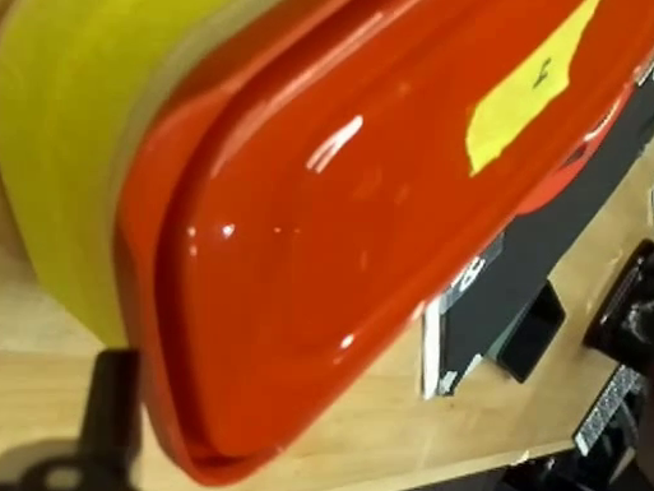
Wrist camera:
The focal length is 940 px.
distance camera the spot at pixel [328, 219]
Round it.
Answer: The camera is 19 cm from the spot at pixel [328, 219].
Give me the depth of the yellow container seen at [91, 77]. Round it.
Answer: The depth is 17 cm.
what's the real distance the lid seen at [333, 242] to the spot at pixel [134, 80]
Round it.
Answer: That's roughly 5 cm.
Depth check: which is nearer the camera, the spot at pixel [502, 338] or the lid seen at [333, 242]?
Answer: The nearer one is the lid seen at [333, 242].
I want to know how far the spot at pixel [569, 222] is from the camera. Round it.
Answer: Around 64 cm.
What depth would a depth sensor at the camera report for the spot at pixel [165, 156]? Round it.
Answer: It's 14 cm away.
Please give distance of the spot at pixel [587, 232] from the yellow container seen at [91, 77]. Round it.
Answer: ~63 cm
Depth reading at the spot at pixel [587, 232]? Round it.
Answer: Approximately 75 cm.
